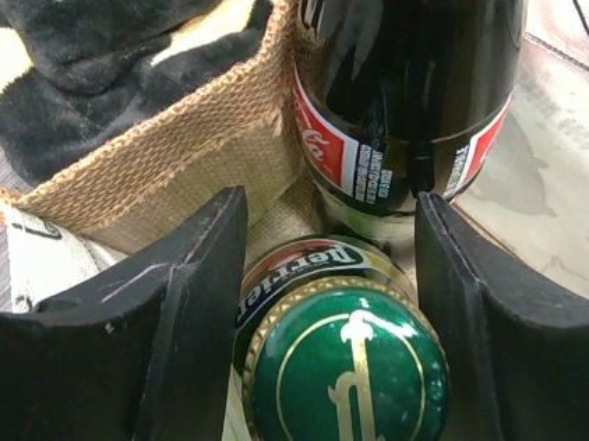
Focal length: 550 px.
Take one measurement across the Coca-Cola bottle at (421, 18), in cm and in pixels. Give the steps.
Real span ≈ 4.5 cm
Edges: (300, 6), (522, 29)
Apparent span = √((522 - 300)² + (29 - 6)²) = 223 px
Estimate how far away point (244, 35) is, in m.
0.295
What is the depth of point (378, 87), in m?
0.109
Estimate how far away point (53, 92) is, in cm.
28.7
